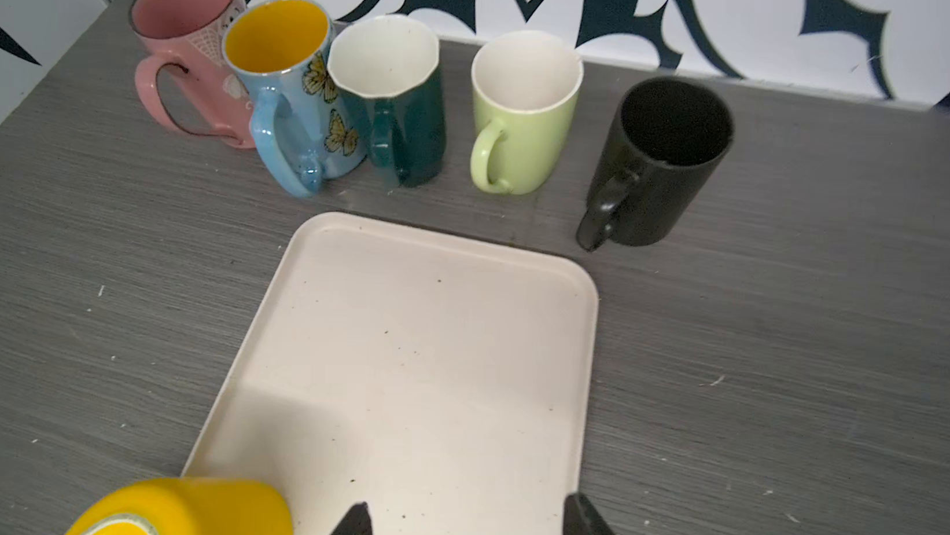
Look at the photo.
**To push the butterfly mug at (277, 41) aside, should the gripper travel along the left or right part of the frame?**
left

**If the black mug at (670, 135) were nudged slightly to the right from the camera's view, would the black mug at (670, 135) and the butterfly mug at (277, 41) end up closer together or further apart?**
further apart

**Suppose the teal mug at (385, 52) and the black mug at (670, 135) swapped spots. In the image, which side of the black mug at (670, 135) would the teal mug at (385, 52) then be on: right or left?**
right

